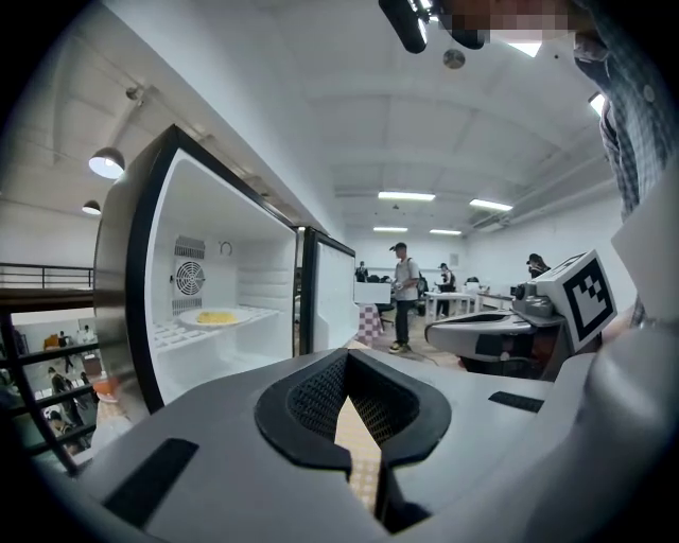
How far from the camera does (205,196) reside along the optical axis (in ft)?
0.664

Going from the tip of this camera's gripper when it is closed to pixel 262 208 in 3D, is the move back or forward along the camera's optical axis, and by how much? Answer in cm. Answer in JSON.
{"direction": "forward", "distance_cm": 18.9}

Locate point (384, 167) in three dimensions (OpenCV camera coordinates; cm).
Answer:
(88.7, -220.3, 307.6)

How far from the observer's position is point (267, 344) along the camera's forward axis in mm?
453

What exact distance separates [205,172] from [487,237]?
262.21 inches

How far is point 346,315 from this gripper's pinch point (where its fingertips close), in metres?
0.640

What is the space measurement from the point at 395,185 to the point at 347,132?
1920mm

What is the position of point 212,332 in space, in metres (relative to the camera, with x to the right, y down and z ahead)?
(-0.224, 0.110, 0.220)

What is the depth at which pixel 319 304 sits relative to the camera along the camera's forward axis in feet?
1.711

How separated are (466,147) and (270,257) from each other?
148.01 inches

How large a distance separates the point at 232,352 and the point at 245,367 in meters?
0.093

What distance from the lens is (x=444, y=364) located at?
1.686 m

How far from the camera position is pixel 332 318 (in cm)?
61.0

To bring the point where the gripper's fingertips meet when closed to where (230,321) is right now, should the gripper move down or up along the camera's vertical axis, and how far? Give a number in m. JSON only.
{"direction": "down", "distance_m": 0.051}

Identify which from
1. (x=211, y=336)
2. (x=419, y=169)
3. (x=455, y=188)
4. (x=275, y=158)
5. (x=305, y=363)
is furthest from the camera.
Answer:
(x=455, y=188)

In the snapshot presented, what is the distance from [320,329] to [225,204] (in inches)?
16.28

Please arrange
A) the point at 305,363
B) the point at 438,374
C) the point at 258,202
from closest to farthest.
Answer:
1. the point at 438,374
2. the point at 305,363
3. the point at 258,202

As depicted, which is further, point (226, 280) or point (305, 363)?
point (226, 280)

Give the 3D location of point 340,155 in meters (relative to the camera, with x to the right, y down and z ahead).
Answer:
(-0.070, -2.284, 2.835)

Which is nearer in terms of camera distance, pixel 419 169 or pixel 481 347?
pixel 481 347

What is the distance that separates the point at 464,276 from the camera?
4.662m

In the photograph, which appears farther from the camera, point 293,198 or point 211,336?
point 293,198

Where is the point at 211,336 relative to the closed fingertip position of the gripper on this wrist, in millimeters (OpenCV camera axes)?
(-229, 61, 102)

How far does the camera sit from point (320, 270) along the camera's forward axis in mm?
523

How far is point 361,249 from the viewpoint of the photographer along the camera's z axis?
5273 millimetres

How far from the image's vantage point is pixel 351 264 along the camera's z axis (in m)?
0.808

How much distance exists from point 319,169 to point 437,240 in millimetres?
4359
